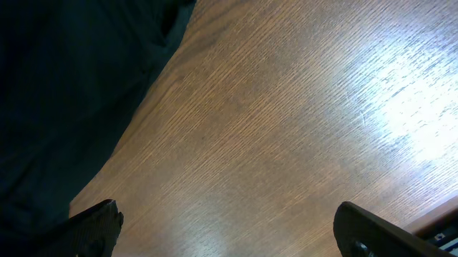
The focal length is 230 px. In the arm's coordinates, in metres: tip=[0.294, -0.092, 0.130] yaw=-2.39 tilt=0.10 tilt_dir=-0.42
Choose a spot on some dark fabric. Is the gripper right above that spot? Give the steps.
Dark fabric: at (88, 50)
Going straight down, the gripper lands at: (233, 115)
Error right in the image ≈ -0.126 m
Error up in the image ≈ 0.062 m
Image right, in the arm's axes = (cos(yaw), sin(yaw)) = (cos(-2.39), sin(-2.39)) = (-0.731, -0.683)
Image up, in the arm's axes = (-sin(yaw), cos(yaw)) = (0.683, -0.731)
Move = error right × image right + error up × image up = -0.126 × (-0.731, -0.683) + 0.062 × (0.683, -0.731) = (0.134, 0.041) m
Target = tip + move = (0.294, -0.092) + (0.134, 0.041) = (0.428, -0.051) m
Length of the move = √(0.134² + 0.041²) = 0.140 m
Lined up (within 0.02 m)? 0.140 ≥ 0.02, so no
